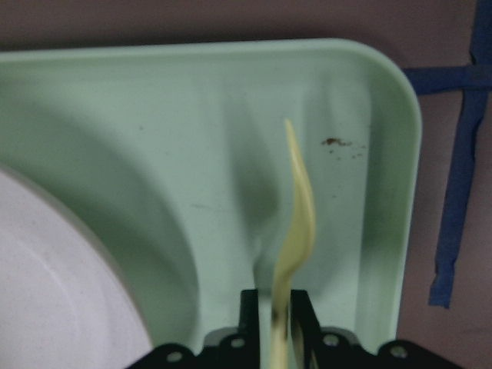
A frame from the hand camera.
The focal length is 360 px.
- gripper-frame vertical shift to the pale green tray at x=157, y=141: 77 mm up
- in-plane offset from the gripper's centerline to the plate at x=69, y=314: 93 mm to the left, 1 mm down
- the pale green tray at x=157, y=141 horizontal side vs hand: Left
